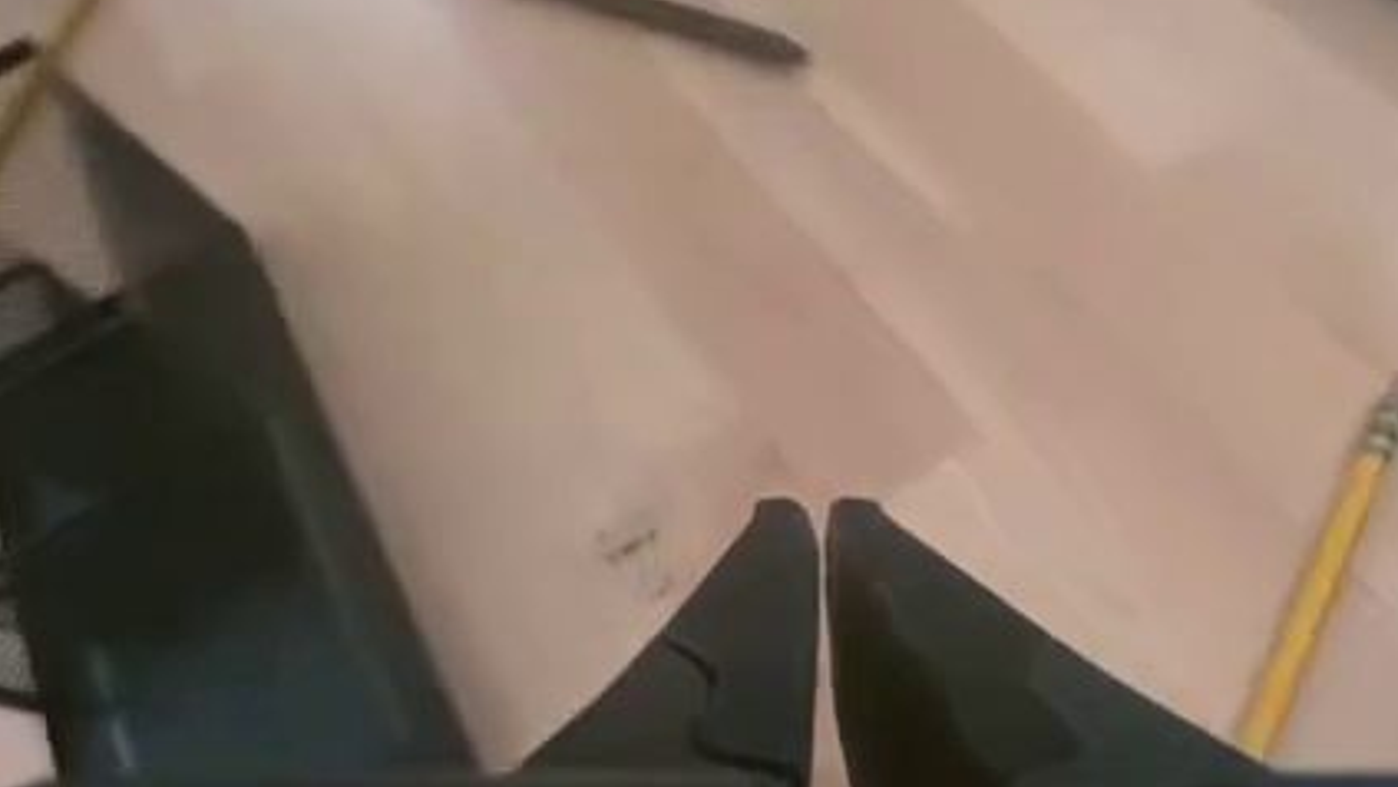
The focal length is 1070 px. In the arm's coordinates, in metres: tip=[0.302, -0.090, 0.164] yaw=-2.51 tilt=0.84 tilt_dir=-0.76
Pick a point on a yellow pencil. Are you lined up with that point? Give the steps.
Yellow pencil: at (1317, 593)
Spot straight below the gripper: (904, 763)
Offset right in the image ≈ 0.101 m
Offset up in the image ≈ 0.036 m
Image right, in the arm's axes = (cos(yaw), sin(yaw)) = (cos(-2.51), sin(-2.51)) = (-0.807, -0.590)
Image up, in the arm's axes = (-sin(yaw), cos(yaw)) = (0.590, -0.807)
Move = offset right × image right + offset up × image up = 0.101 × (-0.807, -0.590) + 0.036 × (0.590, -0.807) = (-0.060, -0.089) m
Target = tip + move = (0.302, -0.090) + (-0.060, -0.089) = (0.242, -0.179) m
Distance to move = √((-0.060)² + (-0.089)²) = 0.107 m
Lined up (within 0.02 m)? 0.107 ≥ 0.02, so no
